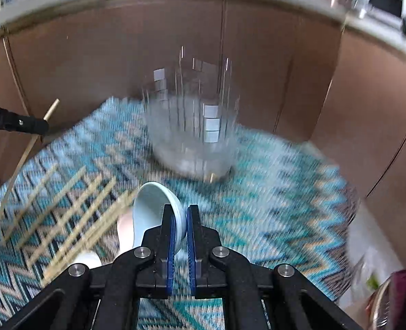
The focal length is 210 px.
**Guess how far the holder at (193, 129) is from the lens. Report lengths in cm.**
27.4 centimeters.

**Estimate depth: the cloth at (278, 215). Report lengths in cm.**
28.8 centimeters.

**What's the distance to the spot at pixel (311, 19) from the camera position (cm)?**
54.8 centimeters.

**What's the distance to the spot at pixel (202, 0) from the camera position (cm)?**
41.0 centimeters.

**Measure the holder at (193, 129) to the cloth at (278, 215), straight line. Report lengths in cm.**
17.2 centimeters.

**I want to know how far the spot at pixel (176, 123) is from the camera. Report lengths in cm.**
28.0 centimeters.

**does the spot at pixel (240, 20) sit further than 100 centimeters away from the lens**
Nope.

